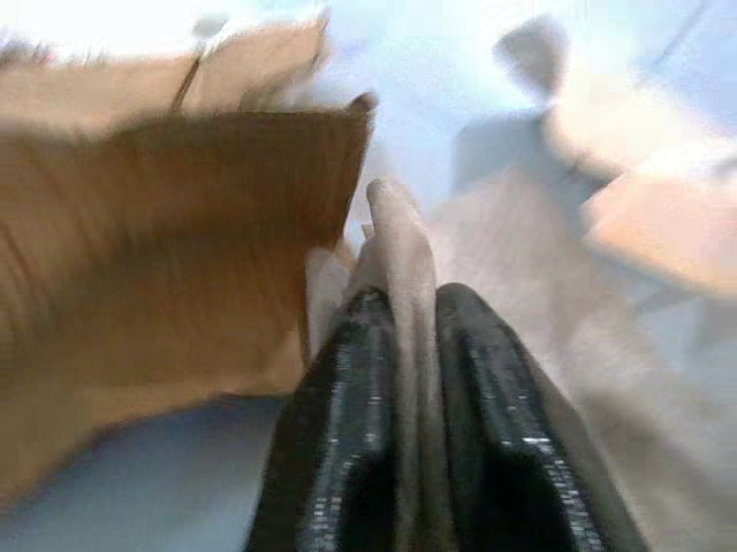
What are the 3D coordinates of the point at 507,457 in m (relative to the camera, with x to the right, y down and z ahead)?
(0.016, 0.022, 0.054)

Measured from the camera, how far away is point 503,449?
0.054 meters

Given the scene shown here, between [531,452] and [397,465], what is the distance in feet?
0.056

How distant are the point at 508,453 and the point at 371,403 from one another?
0.056 feet

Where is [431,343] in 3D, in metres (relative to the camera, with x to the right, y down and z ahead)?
(0.010, 0.011, 0.072)

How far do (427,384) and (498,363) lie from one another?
11 mm

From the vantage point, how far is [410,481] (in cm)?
6.2

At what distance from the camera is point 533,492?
54 mm

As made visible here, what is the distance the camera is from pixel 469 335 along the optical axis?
0.066 metres

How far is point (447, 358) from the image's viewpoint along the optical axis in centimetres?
6.7

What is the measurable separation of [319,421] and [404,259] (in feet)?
0.125

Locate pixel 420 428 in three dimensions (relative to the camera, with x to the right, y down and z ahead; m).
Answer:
(0.007, 0.022, 0.064)

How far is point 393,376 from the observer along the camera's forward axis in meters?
0.064

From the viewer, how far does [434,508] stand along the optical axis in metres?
0.062

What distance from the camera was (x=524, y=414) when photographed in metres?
0.057

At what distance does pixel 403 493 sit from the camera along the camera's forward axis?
0.061 metres
